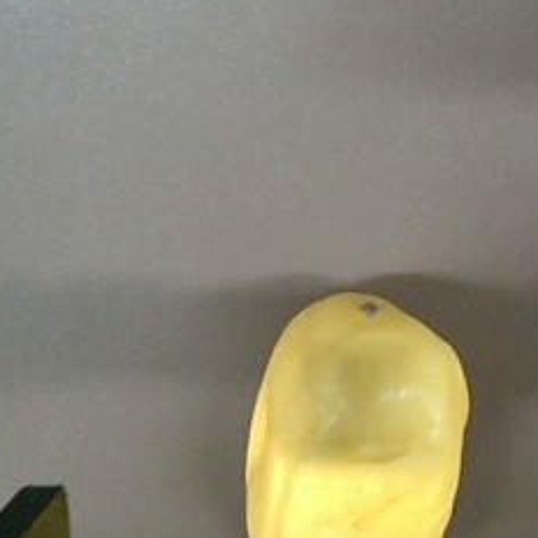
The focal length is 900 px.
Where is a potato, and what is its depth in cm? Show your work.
Pixel: (355, 457)
Edges: (249, 438), (461, 481)
Size in the image = √((461 − 249)² + (481 − 438)²) = 216 px
True size ≈ 5.6 cm
Distance = focal length × true size / size in the image = 900 × 5.6 / 216 = 23.3 cm
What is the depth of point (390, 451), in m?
0.215
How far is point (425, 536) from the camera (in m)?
0.222
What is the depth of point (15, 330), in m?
0.262
